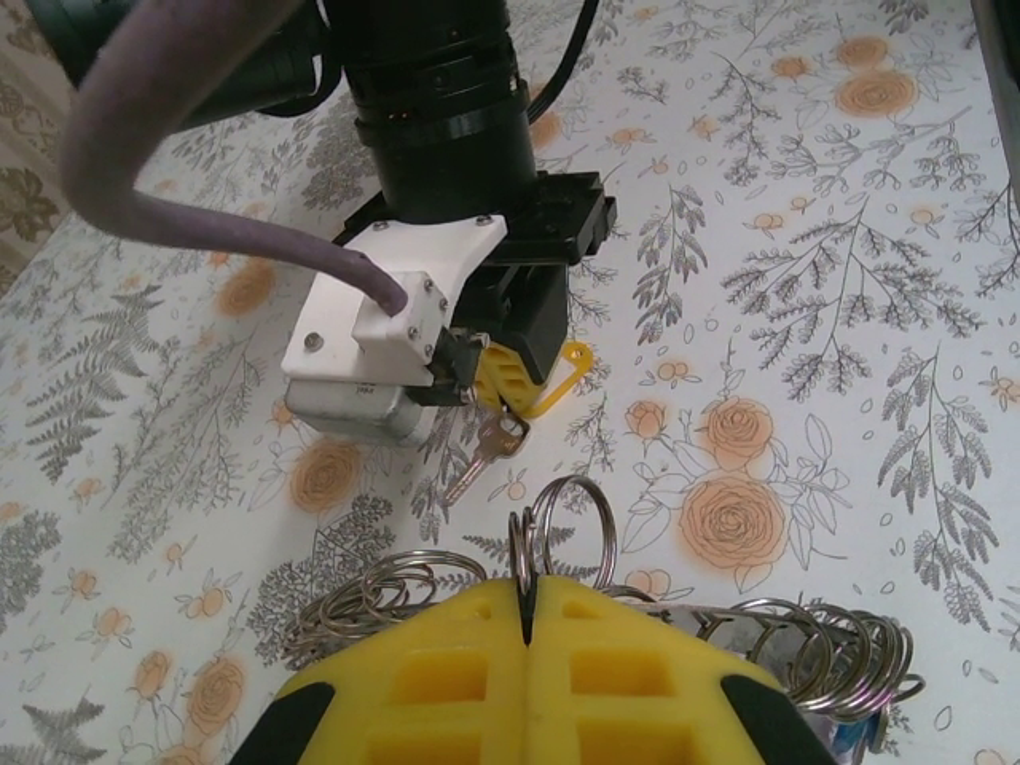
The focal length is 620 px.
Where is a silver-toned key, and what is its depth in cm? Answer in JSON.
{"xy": [504, 431], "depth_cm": 29.5}
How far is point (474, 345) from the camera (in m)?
0.198
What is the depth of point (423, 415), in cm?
18.1
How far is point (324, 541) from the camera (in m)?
0.294
